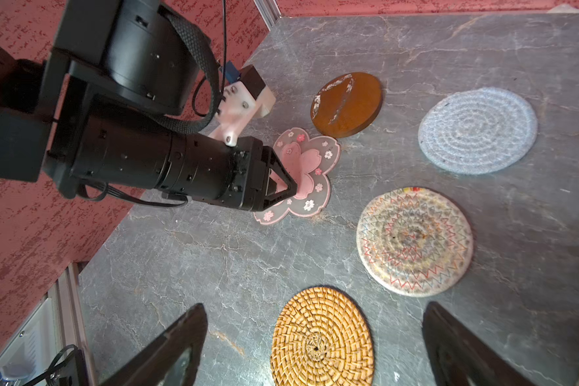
Horizontal alignment with the beige woven coaster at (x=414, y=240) requires moving which way, left or right? Answer in a sentence.

Pretty sure it's right.

How far is the beige woven coaster from where the picture was taken (cm)? Tell me briefly.

Somewhere near 22.1 centimeters.

